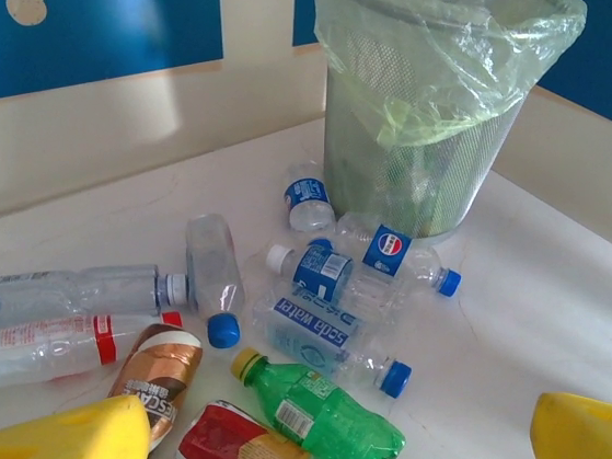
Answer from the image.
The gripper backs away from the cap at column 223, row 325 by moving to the right.
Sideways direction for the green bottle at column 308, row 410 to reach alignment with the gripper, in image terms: right.
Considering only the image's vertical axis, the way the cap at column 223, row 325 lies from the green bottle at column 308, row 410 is up.
